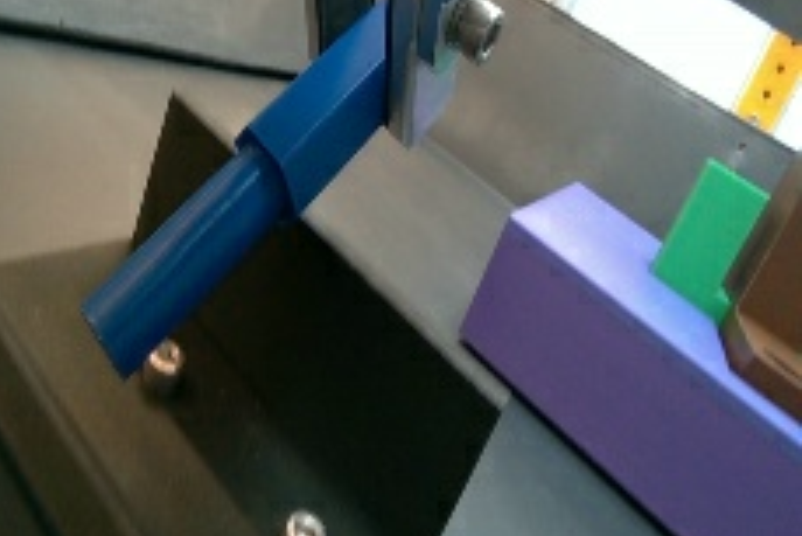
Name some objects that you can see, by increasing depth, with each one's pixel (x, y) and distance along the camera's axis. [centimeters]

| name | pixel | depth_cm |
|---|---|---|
| silver bolt | [159, 376] | 13.8 |
| brown plastic part | [761, 338] | 24.9 |
| green block | [723, 208] | 28.6 |
| yellow perforated metal bar | [779, 71] | 49.2 |

